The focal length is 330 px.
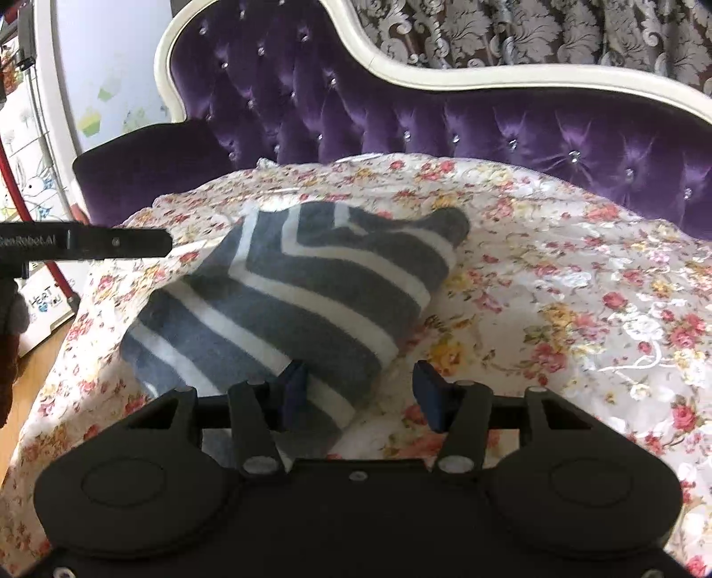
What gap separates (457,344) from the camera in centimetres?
19.4

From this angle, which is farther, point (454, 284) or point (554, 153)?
point (554, 153)

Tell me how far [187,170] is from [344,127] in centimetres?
34.8

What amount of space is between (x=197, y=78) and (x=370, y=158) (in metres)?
0.457

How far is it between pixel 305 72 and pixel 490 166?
16.51 inches

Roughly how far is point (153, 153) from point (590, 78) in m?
0.808

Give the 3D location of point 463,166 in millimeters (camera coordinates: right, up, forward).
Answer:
(149, 176, 437)

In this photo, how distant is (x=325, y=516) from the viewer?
4.2cm

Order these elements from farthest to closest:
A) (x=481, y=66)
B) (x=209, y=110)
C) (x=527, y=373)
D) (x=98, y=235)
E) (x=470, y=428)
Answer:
(x=209, y=110), (x=481, y=66), (x=527, y=373), (x=98, y=235), (x=470, y=428)

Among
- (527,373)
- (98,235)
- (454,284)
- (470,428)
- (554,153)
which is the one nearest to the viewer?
(470,428)

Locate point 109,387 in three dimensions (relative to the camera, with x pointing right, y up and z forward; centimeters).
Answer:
(-21.7, -8.5, 21.9)

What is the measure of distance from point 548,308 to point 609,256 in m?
0.121

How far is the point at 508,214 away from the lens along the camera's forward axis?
0.327m

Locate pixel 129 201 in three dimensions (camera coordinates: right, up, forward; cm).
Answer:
(-47.1, 18.2, 54.4)

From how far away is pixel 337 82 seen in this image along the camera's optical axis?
552mm

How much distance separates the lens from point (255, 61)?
557mm

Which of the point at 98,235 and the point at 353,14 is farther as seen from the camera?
the point at 353,14

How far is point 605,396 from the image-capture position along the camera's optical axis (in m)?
0.146

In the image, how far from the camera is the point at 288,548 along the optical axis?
3.5 centimetres

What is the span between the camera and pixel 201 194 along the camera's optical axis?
0.567 meters

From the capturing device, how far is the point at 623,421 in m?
0.130

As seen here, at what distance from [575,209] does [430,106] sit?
301 mm
